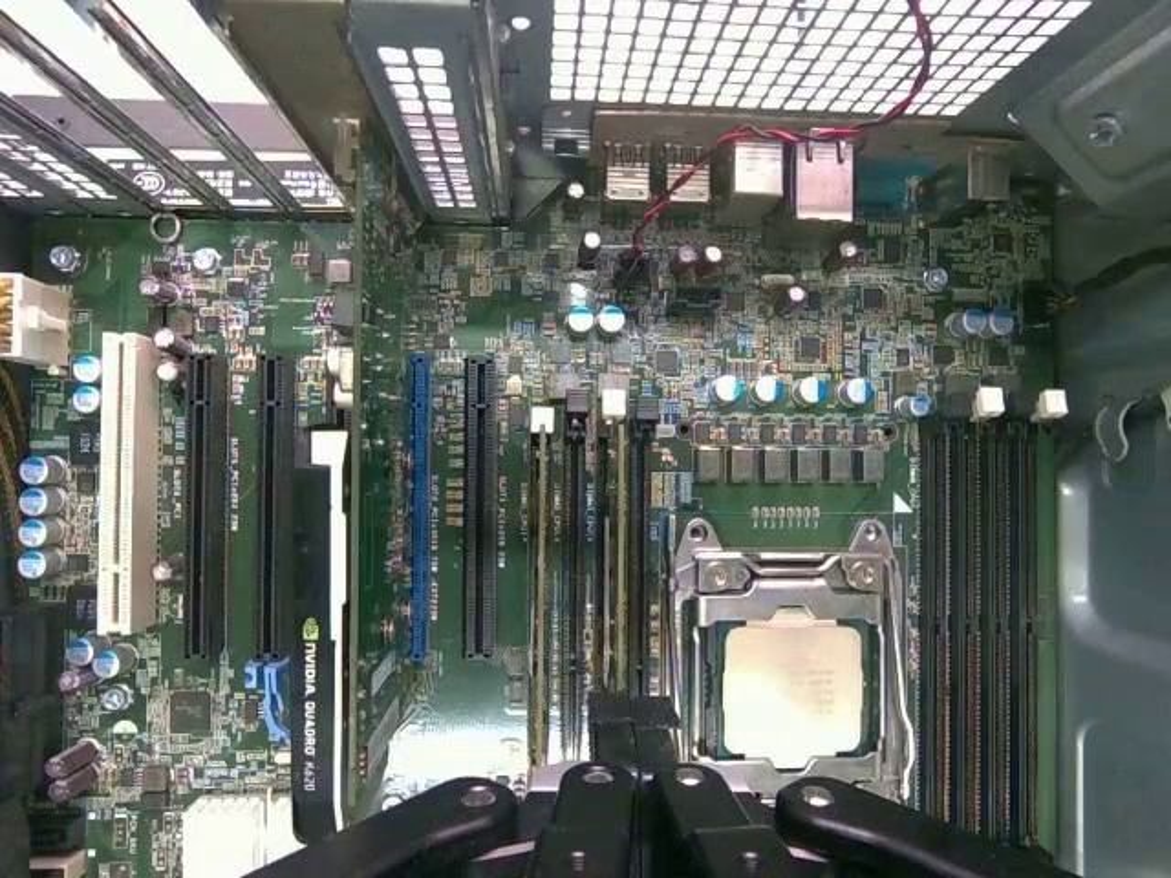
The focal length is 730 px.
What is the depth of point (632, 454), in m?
0.224
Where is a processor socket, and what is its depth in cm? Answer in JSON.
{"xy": [791, 686], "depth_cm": 22.1}
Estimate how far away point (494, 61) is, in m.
0.146
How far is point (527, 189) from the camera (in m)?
0.226
